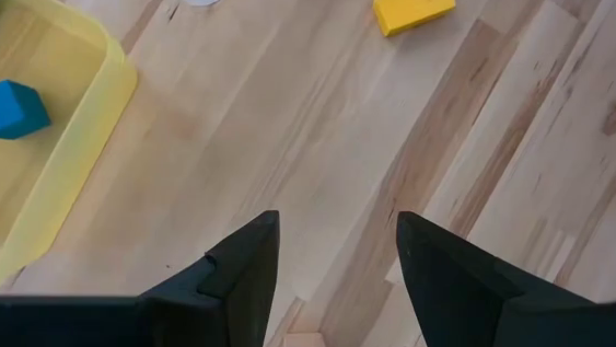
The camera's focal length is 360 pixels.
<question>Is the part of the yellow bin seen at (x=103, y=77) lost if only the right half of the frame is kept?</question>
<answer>yes</answer>
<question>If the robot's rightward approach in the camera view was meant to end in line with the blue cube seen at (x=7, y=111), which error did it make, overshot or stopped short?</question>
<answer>overshot</answer>
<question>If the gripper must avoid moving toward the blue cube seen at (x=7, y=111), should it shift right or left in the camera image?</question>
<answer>right</answer>
